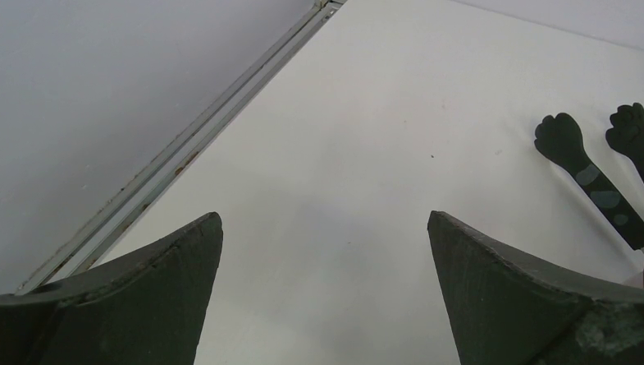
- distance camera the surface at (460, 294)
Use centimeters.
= 11.4
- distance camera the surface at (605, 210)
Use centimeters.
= 27.0
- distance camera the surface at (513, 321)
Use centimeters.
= 8.2
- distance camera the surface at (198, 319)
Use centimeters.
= 12.2
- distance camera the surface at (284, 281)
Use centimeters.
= 25.1
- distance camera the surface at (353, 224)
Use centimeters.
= 27.8
